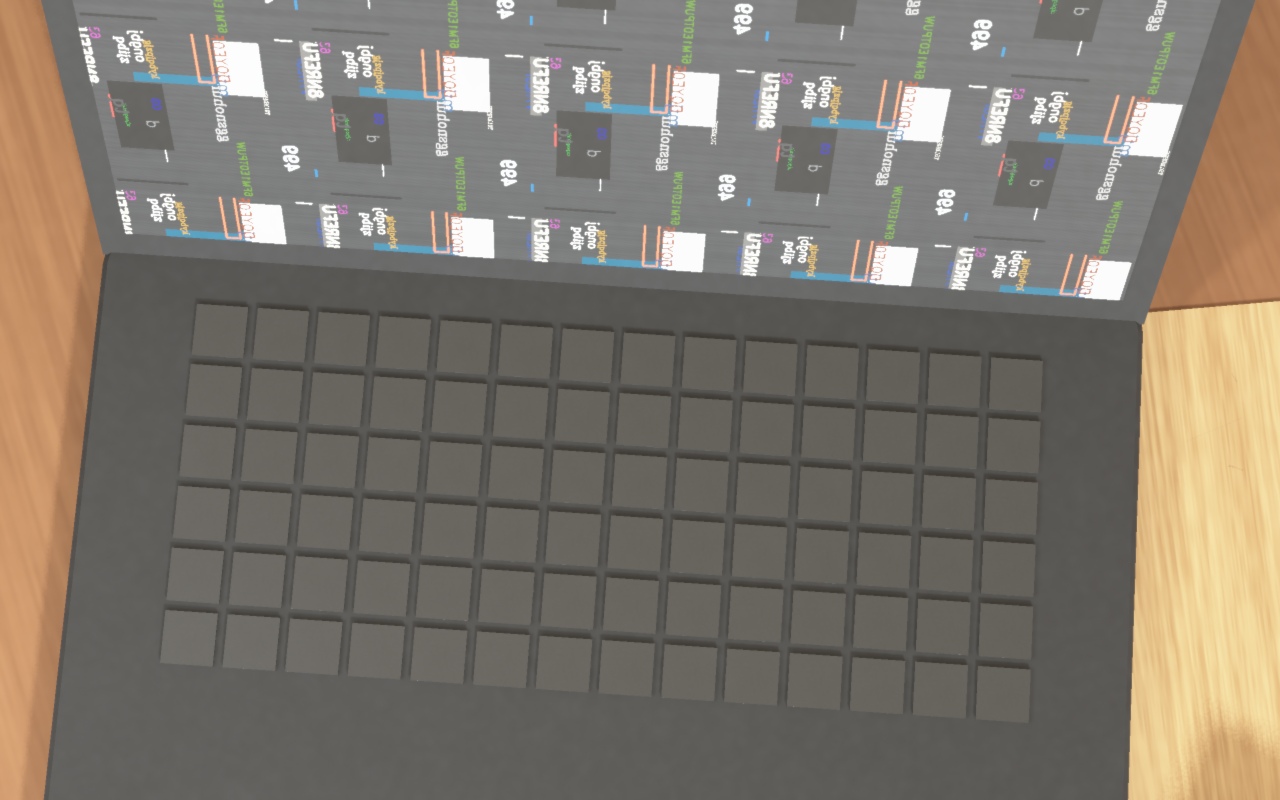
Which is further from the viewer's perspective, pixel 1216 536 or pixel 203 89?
pixel 1216 536

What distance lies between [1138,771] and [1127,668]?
3.4cm

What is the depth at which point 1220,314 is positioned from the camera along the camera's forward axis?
65.5cm

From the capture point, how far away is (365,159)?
1.991 ft

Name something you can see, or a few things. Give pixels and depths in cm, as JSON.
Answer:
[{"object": "laptop", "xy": [617, 394], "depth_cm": 63.9}]

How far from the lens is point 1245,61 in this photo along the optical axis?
0.67 metres

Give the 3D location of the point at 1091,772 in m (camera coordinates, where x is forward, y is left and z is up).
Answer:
(0.622, -0.136, -0.112)

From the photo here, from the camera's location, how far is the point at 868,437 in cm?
63.6

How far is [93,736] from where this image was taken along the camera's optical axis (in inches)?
24.52

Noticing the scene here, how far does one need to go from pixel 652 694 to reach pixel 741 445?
0.265ft

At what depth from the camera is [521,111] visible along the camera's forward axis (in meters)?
0.59

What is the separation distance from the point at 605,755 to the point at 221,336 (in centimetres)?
17.5

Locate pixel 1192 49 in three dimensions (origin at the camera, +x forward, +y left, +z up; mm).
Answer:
(556, -149, 94)

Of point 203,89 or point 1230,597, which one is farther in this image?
point 1230,597

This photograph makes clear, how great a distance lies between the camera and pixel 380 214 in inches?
24.59

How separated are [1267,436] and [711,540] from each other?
17.9 cm

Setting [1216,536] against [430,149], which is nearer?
[430,149]

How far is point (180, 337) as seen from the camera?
64.2 centimetres
